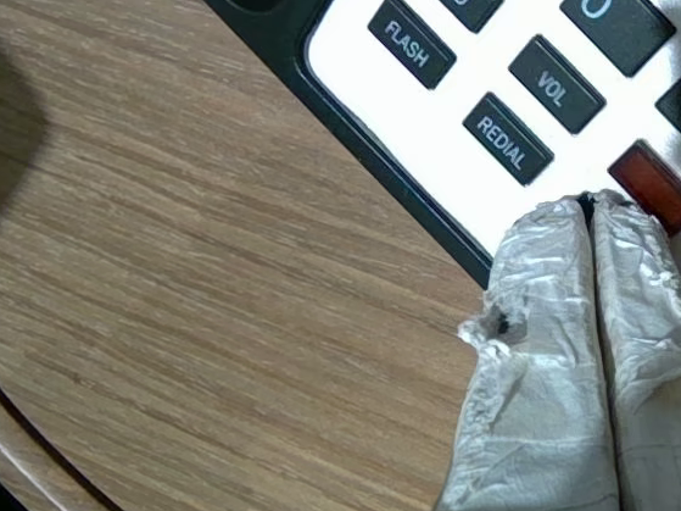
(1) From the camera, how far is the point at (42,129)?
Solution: Approximately 209 mm.
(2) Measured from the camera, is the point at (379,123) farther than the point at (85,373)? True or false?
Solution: false
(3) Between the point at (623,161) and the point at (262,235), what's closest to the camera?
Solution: The point at (623,161), I think.
